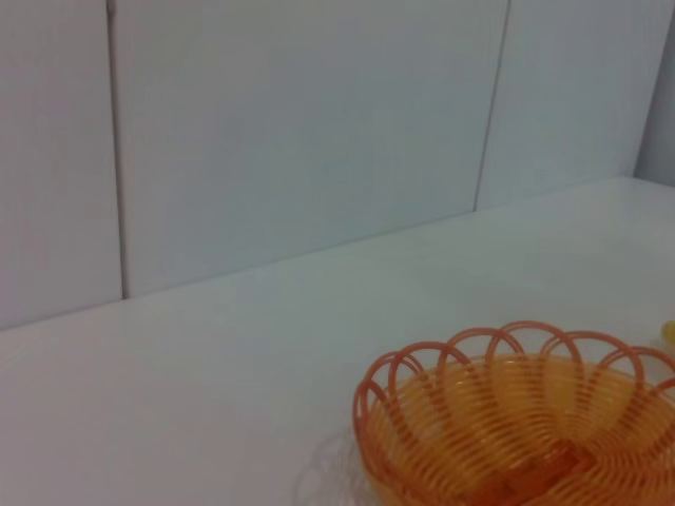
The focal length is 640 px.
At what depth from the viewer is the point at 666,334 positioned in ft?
1.40

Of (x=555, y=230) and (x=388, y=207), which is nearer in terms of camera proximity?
(x=388, y=207)

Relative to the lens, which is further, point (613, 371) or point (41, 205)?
point (41, 205)

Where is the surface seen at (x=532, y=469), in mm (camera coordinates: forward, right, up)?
(294, 92, -97)

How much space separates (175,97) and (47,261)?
0.13 meters

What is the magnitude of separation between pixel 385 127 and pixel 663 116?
0.53 metres

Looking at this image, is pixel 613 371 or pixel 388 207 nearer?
pixel 613 371

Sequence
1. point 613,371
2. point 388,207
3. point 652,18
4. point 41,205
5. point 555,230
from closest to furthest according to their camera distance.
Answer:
1. point 613,371
2. point 41,205
3. point 388,207
4. point 555,230
5. point 652,18

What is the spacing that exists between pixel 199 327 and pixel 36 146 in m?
0.14

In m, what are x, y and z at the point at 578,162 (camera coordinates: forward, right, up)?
(0.792, 0.303, 0.115)

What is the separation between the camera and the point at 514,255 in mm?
570

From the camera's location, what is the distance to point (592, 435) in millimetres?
315

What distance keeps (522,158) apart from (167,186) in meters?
0.43

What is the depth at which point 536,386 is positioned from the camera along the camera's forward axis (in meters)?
0.33

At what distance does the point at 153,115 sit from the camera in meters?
0.40

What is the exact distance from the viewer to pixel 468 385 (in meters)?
0.32

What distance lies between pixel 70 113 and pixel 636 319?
402mm

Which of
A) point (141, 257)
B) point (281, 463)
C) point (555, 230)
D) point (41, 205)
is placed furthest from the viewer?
point (555, 230)

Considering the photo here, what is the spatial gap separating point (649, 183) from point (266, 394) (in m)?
0.70

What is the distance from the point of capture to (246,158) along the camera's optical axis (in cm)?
45.7

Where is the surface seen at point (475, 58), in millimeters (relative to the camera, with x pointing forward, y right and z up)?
(589, 132, 181)

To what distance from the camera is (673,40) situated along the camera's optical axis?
0.85m

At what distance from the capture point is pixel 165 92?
0.40 metres
